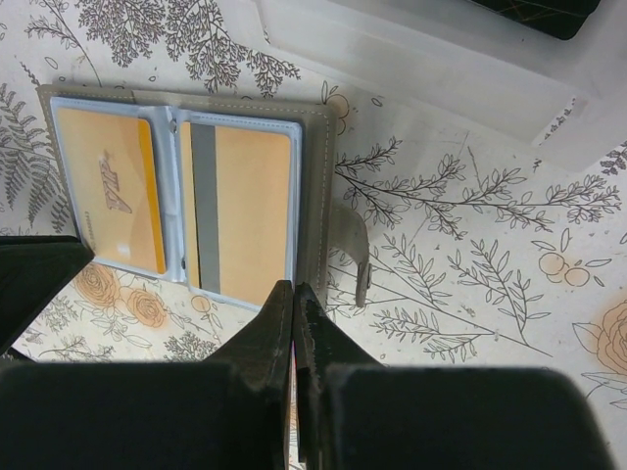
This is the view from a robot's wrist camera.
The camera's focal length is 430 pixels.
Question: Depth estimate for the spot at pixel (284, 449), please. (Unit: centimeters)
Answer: It's 6.1 cm away.

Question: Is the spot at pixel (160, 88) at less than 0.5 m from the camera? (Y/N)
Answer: Y

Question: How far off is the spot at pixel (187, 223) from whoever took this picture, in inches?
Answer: Looks like 8.0 in.

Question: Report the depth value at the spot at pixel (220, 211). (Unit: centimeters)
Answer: 19.4 cm from the camera.

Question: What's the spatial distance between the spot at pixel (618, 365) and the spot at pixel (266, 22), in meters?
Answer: Somewhere around 0.188 m.

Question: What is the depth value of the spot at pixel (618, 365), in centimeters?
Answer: Close to 17.5 cm.

